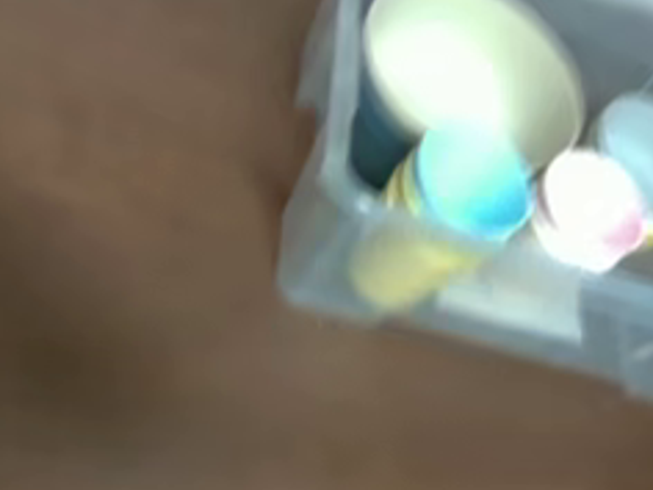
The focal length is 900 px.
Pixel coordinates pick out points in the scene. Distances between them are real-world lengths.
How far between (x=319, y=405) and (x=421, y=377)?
0.08m

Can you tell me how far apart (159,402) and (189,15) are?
307 mm

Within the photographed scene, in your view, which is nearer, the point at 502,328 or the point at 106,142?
the point at 106,142

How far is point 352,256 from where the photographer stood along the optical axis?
0.52 m

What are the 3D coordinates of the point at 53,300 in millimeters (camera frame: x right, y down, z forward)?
(-157, 32, 516)

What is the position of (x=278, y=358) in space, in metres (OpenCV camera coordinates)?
(-0.030, 0.071, 0.555)

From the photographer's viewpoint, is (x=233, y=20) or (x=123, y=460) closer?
(x=123, y=460)

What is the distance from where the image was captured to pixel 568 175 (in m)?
0.58

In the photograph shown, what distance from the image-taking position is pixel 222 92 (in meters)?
0.65

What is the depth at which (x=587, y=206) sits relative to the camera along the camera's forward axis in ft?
1.90

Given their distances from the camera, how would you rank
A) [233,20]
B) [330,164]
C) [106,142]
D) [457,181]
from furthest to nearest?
[233,20]
[106,142]
[457,181]
[330,164]

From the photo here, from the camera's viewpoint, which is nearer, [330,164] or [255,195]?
[330,164]

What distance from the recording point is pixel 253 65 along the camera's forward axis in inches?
26.50

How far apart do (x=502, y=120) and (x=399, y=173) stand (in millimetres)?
179

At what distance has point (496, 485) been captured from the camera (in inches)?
22.55

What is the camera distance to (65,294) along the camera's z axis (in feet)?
1.71

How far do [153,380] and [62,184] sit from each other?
13.9 centimetres

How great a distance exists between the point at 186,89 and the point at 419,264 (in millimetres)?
226

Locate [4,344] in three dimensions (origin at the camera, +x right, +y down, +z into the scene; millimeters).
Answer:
(-178, 55, 492)

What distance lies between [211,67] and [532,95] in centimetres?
23.2

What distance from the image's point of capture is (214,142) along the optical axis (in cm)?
62.1

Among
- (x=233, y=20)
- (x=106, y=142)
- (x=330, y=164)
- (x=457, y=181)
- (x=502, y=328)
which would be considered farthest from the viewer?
(x=233, y=20)

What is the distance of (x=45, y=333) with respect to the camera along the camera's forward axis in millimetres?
504
